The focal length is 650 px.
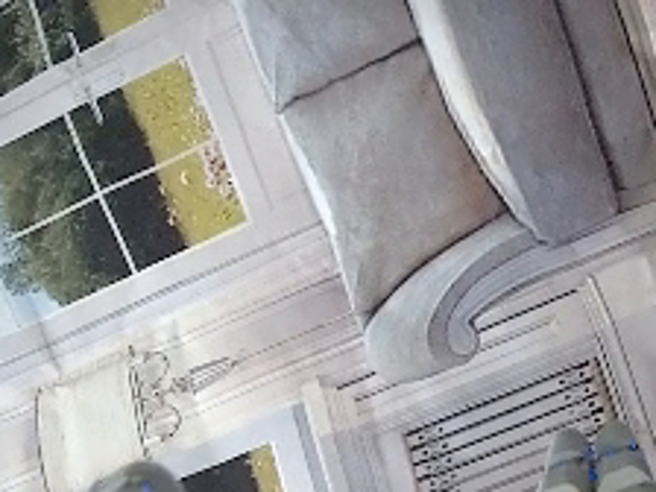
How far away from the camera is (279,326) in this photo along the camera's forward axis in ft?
2.133

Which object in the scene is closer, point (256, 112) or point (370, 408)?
point (370, 408)

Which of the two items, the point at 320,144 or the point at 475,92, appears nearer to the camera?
the point at 475,92

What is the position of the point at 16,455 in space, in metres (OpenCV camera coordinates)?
(-0.292, 0.196, 0.738)

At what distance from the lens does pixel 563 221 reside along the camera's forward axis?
548mm

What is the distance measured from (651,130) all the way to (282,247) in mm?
355

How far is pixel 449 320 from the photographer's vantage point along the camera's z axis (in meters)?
0.581

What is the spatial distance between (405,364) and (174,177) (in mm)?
278

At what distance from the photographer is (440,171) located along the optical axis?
23.81 inches

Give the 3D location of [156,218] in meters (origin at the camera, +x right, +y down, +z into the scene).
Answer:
(-0.151, -0.020, 0.707)

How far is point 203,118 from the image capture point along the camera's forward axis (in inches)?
27.08

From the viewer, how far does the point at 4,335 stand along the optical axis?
76.2 centimetres

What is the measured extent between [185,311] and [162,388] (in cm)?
7.1

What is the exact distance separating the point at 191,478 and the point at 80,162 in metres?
0.298

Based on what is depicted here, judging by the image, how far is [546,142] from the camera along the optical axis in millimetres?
564

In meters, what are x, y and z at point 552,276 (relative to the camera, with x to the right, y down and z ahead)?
(0.195, 0.023, 0.547)

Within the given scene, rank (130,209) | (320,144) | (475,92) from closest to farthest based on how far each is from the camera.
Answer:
(475,92)
(320,144)
(130,209)

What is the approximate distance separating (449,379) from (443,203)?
14.8 cm

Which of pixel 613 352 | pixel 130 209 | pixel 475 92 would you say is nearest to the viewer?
pixel 613 352

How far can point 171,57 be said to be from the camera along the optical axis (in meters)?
0.698

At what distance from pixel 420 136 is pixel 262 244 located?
17.9 centimetres

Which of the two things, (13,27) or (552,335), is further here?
(13,27)

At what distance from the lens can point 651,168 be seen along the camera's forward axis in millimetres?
526
